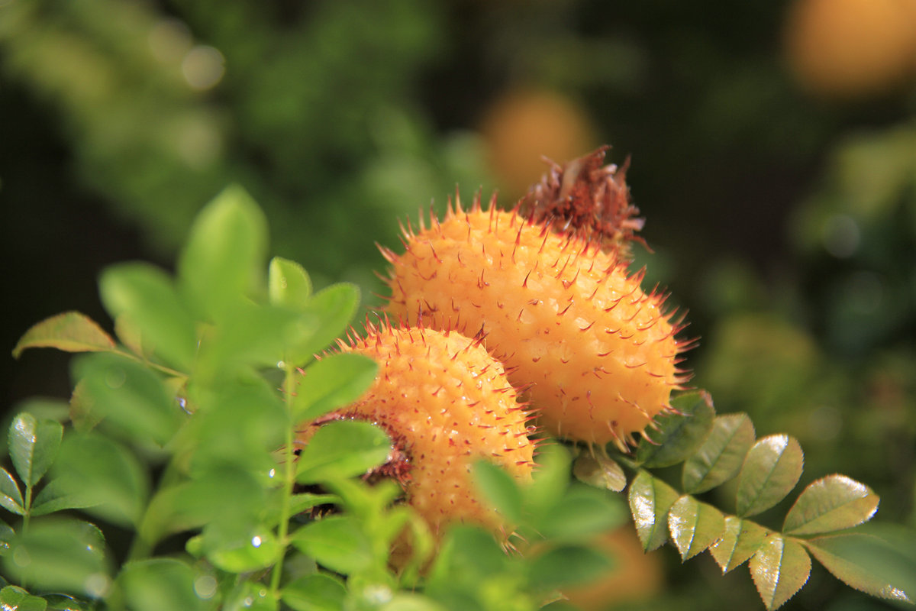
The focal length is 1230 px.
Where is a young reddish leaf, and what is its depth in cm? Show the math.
Pixel: (66, 334)
Opposite edges: (19, 338), (107, 334)
Size in the image = √((107 - 19)² + (338 - 334)²) = 88 px
True size ≈ 1.2 cm
Distance from the camera = focal length × true size / size in the image = 1230 × 1.2 / 88 = 16.8 cm
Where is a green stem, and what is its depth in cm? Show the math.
Pixel: (287, 483)
Opposite edges: (278, 597), (292, 366)
Size in the image = √((292 - 278)² + (597 - 366)²) = 231 px
True size ≈ 2.5 cm
Distance from the camera = focal length × true size / size in the image = 1230 × 2.5 / 231 = 13.3 cm
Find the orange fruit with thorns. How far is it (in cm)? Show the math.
Pixel: (545, 316)
Opposite edges: (404, 231), (669, 396)
Size in the image = √((669 - 404)² + (396 - 231)²) = 312 px
True size ≈ 4.3 cm
Distance from the camera = focal length × true size / size in the image = 1230 × 4.3 / 312 = 17.0 cm
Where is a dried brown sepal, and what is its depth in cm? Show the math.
Pixel: (586, 202)
Opposite edges: (534, 184), (642, 224)
Size in the image = √((642 - 534)² + (224 - 184)²) = 115 px
True size ≈ 1.7 cm
Distance from the camera = focal length × true size / size in the image = 1230 × 1.7 / 115 = 18.2 cm
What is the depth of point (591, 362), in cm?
16.6
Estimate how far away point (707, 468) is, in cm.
17.4
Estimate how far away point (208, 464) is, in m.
0.120
